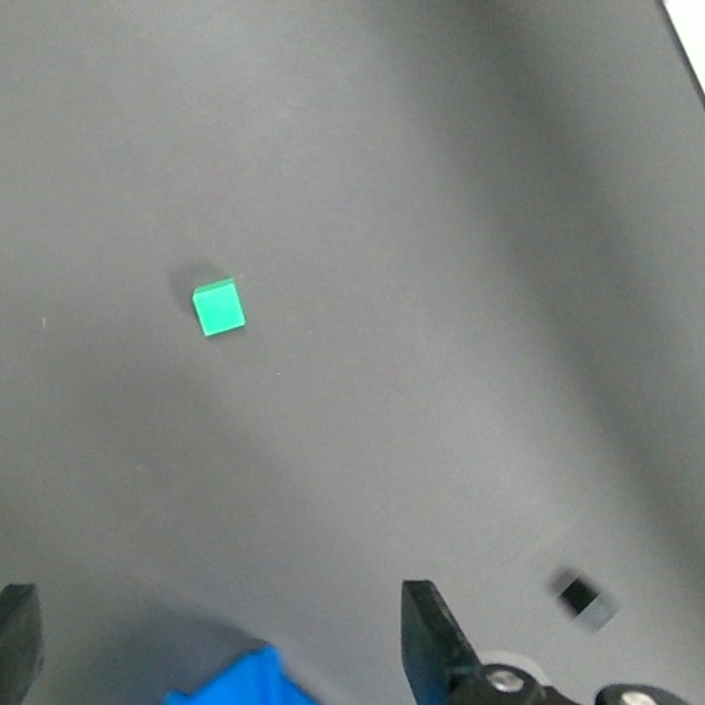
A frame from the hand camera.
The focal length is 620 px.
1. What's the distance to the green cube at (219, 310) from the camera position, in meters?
I'd estimate 0.541 m.
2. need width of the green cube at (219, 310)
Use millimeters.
About 39 mm, judging by the image.
